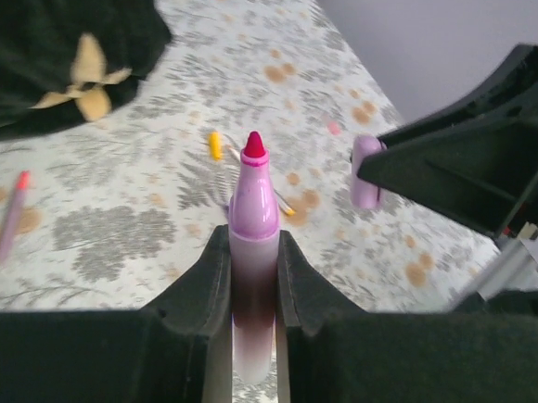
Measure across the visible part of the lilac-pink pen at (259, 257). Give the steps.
Real size ≈ 1.3 cm
Edge pixels: (231, 257), (276, 257)
Size in pixels = 276 - 231 = 45 px
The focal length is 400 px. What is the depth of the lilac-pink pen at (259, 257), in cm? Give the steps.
Depth = focal length × real size / size in pixels = 400 × 1.3 / 45 = 11.6 cm
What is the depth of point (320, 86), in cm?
73.9
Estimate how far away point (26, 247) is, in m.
0.399
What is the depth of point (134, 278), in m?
0.432
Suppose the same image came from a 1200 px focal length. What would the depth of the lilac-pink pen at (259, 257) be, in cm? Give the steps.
Depth = focal length × real size / size in pixels = 1200 × 1.3 / 45 = 34.7 cm
